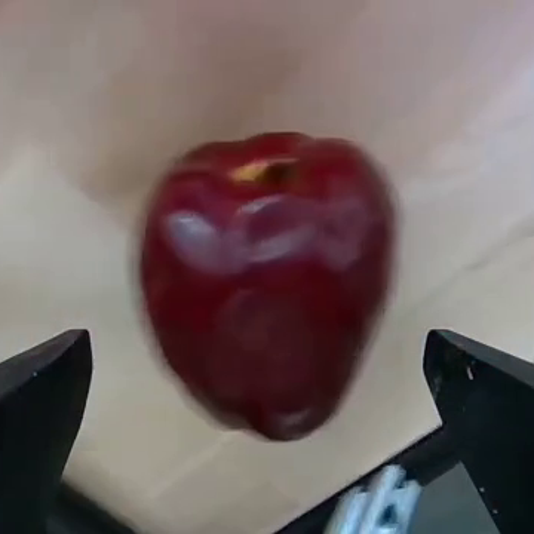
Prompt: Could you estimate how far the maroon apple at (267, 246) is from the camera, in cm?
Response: 10.3 cm

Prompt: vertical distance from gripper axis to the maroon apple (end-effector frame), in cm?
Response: Up by 2.5 cm

